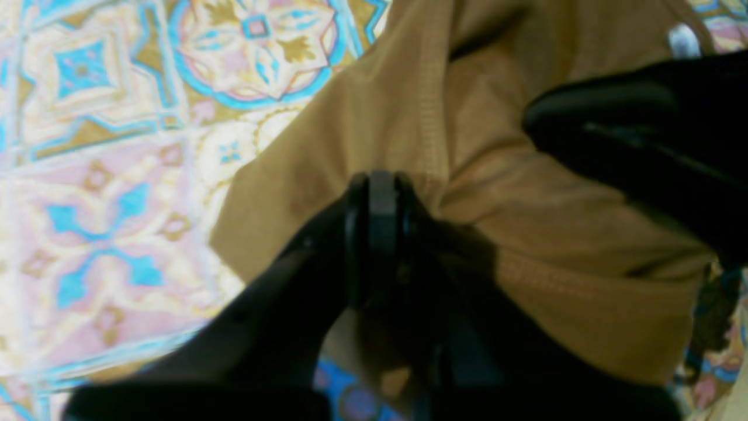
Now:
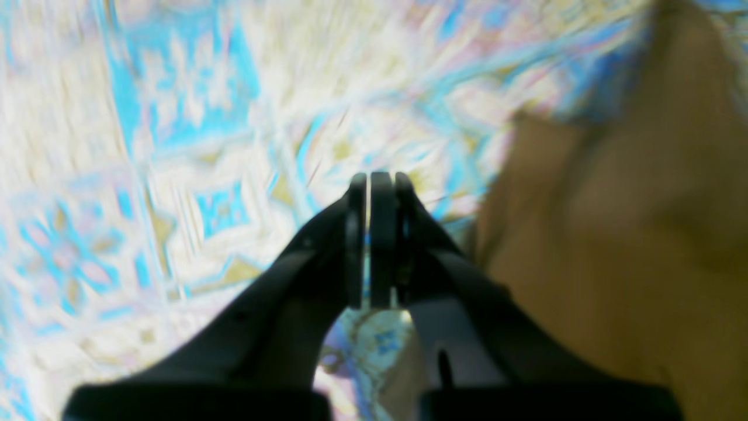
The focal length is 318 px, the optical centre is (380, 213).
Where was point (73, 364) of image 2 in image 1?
out of view
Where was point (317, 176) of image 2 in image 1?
[189, 40]
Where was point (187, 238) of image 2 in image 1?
[42, 100]
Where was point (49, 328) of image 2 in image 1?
out of view
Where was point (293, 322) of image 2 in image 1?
on the gripper
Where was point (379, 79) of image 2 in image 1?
out of view
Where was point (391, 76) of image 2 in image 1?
out of view
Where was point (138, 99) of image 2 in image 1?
out of view
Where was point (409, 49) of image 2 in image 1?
out of view
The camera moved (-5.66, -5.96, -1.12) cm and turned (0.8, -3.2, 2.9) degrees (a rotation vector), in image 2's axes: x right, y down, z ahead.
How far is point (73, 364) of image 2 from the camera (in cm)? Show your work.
Match in image 1: out of view, so can't triangulate
Estimated depth: about 16.3 cm
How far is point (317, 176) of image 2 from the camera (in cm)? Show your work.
Match in image 1: (189, 40)
Lens distortion: small
Corrected for the turn = (189, 40) rotated by (-0.8, 3.2, -2.9) degrees = (206, 60)
Parallax in y = 60 - 176 = -116 px
Pixels from centre = 60 - 213 = -153 px
Depth = (focal length * move down - pixels from centre * move ahead) / parallax = (318 * (-5.96) - (-153) * (-1.12)) / (-116) = (-1895.28 - 171.36) / (-116) = -2066.64 / (-116) = 17.8 cm
